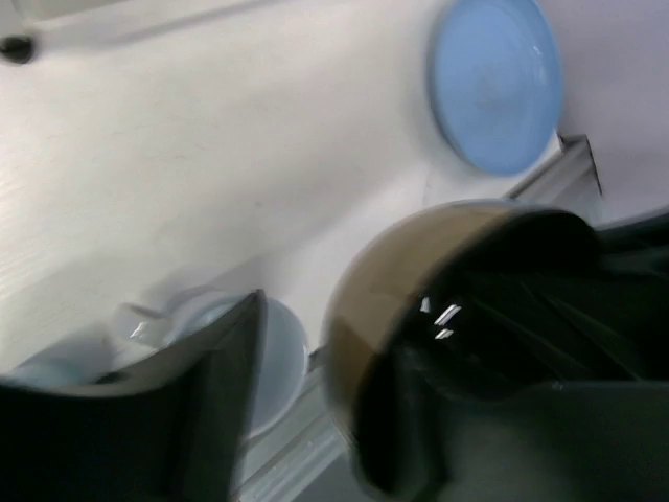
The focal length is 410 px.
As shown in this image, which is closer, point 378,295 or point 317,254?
point 378,295

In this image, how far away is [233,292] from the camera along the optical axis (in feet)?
1.055

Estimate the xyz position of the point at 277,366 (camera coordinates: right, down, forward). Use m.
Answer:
(-0.035, 0.072, 0.261)

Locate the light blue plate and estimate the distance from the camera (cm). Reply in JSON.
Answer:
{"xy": [491, 93], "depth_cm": 44.1}

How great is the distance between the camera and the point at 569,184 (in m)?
0.544

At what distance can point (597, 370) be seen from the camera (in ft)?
0.492

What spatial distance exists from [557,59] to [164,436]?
55.0 cm

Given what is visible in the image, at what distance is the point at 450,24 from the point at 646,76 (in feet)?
0.849

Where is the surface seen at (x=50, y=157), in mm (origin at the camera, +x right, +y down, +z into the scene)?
(-177, -60, 253)

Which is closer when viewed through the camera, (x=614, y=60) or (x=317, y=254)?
(x=317, y=254)

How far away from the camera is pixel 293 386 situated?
0.249 m

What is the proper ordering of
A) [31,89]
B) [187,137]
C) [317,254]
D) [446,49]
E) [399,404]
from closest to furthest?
[399,404] → [31,89] → [187,137] → [317,254] → [446,49]

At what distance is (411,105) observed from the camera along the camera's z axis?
39.5 centimetres

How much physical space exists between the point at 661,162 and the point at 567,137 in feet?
0.376

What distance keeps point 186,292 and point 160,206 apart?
0.065m

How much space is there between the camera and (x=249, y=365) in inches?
5.01

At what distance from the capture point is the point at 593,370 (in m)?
0.152

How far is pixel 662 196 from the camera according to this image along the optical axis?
1.723ft
